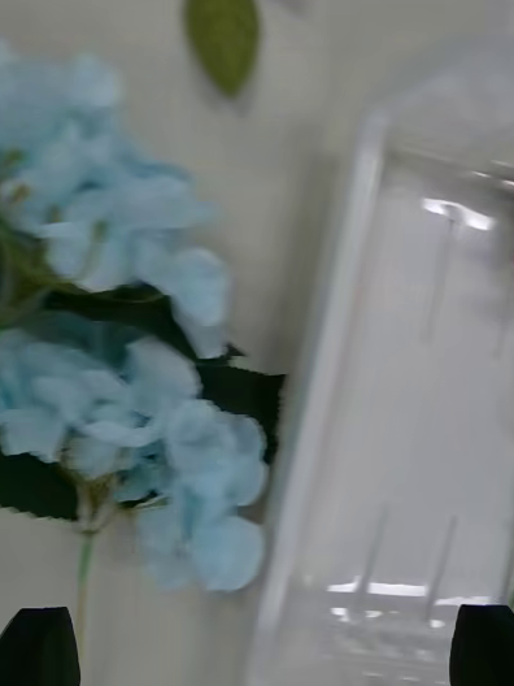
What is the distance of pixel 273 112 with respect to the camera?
295 mm

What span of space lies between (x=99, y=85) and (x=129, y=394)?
5.09 inches

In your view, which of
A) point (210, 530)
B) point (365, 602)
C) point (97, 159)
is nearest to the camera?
point (97, 159)

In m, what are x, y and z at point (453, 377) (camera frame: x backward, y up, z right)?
(-0.315, -0.021, 0.121)

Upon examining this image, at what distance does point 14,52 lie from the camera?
0.28 meters

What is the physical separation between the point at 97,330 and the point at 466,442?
9.12 inches

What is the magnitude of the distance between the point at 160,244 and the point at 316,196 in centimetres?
12.4

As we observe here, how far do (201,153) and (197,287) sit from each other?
0.357 ft

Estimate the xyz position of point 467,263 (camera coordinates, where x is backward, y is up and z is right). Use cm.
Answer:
(-31.0, 4.8, 12.7)

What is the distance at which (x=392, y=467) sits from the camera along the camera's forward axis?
31.4cm

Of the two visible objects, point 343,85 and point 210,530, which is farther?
point 343,85

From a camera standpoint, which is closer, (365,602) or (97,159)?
(97,159)

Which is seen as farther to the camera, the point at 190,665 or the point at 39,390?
the point at 190,665

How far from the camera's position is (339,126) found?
11.79 inches

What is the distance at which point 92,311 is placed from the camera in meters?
0.22

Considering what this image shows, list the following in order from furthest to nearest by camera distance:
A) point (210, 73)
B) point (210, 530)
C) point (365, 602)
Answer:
point (365, 602), point (210, 73), point (210, 530)

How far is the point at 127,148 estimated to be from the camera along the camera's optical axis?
0.21m

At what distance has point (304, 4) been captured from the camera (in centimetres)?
29.1

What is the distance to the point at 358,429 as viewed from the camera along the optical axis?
310 mm

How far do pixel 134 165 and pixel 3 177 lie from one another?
0.05m

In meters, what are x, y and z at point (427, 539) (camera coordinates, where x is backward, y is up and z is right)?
(-0.318, -0.125, 0.109)

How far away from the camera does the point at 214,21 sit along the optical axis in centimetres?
28.3

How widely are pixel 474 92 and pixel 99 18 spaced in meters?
0.20
